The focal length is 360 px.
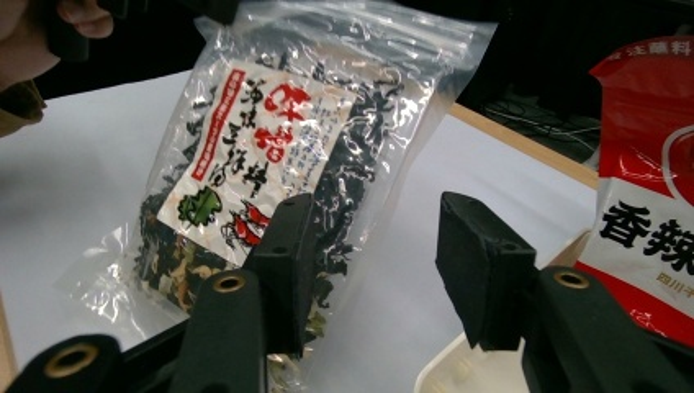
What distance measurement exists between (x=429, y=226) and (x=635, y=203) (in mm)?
158

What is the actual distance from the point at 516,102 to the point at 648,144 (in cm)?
207.2

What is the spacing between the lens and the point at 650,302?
0.716 ft

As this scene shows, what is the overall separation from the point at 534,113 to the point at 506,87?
0.779 ft

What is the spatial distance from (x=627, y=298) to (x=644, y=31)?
6.274 feet

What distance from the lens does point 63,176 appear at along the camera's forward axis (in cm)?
35.5

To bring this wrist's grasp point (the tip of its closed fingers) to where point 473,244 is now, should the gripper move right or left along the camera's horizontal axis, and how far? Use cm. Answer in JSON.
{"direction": "right", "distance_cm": 1.9}

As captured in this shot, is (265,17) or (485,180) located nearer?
(265,17)

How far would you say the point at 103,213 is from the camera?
1.055ft

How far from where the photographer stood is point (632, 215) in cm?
22.1

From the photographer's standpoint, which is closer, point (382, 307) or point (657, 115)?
point (657, 115)

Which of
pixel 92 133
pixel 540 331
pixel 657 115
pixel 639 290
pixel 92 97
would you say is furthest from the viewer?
pixel 92 97

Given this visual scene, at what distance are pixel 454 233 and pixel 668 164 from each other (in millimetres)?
203

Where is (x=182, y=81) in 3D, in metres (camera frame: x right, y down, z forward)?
(-0.242, -0.170, 0.522)

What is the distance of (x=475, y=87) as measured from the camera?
1.710 meters

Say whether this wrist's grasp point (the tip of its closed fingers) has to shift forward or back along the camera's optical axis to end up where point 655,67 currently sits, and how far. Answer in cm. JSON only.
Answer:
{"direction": "forward", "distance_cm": 6.9}

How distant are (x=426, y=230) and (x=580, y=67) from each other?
77.67 inches

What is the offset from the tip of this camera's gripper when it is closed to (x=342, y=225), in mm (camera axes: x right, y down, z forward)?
(-11, 10, 92)

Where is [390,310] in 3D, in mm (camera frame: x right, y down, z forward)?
(33, 87, 271)

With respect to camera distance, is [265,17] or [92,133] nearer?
[265,17]

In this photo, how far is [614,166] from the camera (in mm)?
229

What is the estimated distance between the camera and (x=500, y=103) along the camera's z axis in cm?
202.4

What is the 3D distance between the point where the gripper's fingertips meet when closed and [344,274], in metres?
0.097

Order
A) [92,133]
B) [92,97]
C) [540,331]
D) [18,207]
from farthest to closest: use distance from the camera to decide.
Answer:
[92,97] → [92,133] → [18,207] → [540,331]

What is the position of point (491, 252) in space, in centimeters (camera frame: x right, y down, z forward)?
(2.9, 1.1, 7.1)

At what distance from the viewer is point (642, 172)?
0.218 metres

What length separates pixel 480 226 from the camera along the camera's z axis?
80 mm
